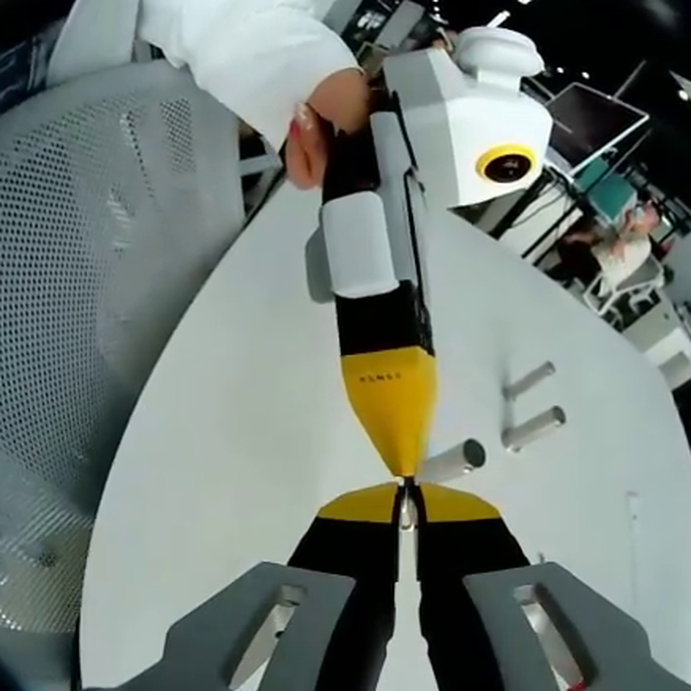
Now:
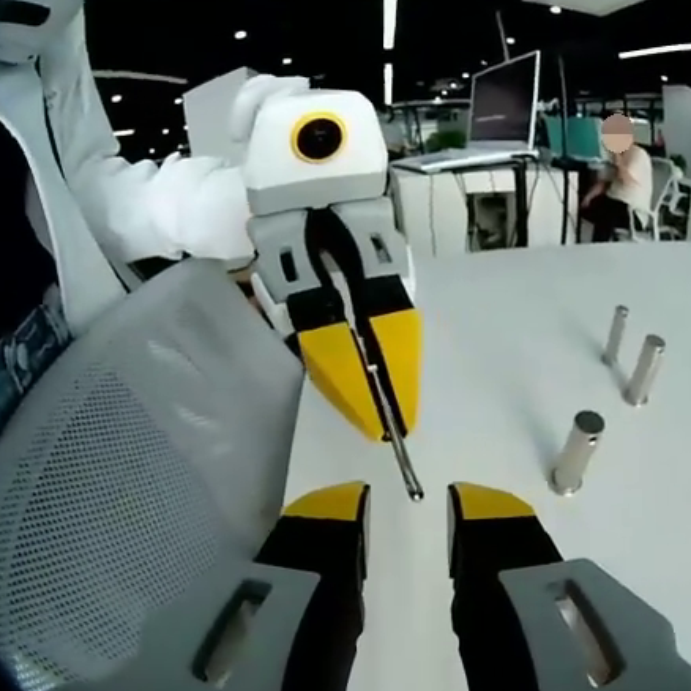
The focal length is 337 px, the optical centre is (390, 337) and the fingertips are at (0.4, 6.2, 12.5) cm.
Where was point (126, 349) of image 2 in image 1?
[96, 121]
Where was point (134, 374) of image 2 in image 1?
[87, 152]
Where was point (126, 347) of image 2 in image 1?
[97, 119]
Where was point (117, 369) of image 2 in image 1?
[70, 143]
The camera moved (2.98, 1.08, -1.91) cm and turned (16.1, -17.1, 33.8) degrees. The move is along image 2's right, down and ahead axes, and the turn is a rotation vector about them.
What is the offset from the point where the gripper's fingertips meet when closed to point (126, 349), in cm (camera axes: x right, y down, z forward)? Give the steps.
In image 1: (96, 121)
Lens distortion: too large to triangulate
Estimated depth ≈ 19.1 cm
Right of the camera ≈ -19.3 cm
Down from the camera ≈ 0.8 cm
Offset = (right, down, depth) - fingertips = (-19.3, 0.8, 19.1) - (0.4, 6.2, 12.5) = (-19.7, -5.4, 6.6) cm
Between the fingers? no
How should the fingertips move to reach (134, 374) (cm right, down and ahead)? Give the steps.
In image 1: (87, 152)
Lens distortion: too large to triangulate
Estimated depth ≈ 19.2 cm
Right of the camera ≈ -18.6 cm
Down from the camera ≈ 2.7 cm
Offset = (right, down, depth) - fingertips = (-18.6, 2.7, 19.2) - (0.4, 6.2, 12.5) = (-19.0, -3.5, 6.7) cm
Between the fingers? no
